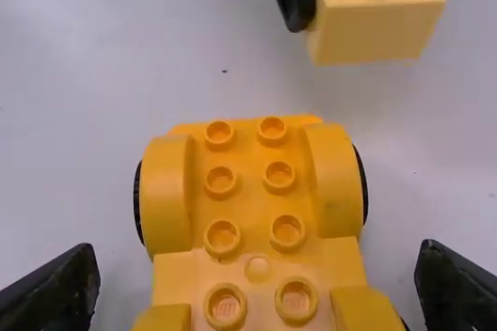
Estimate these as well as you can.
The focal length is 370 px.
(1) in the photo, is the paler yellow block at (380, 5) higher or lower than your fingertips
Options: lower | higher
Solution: higher
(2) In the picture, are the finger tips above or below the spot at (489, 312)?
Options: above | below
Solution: above
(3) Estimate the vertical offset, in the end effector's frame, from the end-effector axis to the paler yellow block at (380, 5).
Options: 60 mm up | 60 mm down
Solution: 60 mm up
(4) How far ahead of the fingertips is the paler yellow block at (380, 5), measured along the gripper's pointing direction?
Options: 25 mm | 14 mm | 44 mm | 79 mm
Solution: 25 mm
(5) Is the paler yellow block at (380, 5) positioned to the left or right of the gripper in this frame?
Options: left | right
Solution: right
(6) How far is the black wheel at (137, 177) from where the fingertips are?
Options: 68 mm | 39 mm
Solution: 39 mm
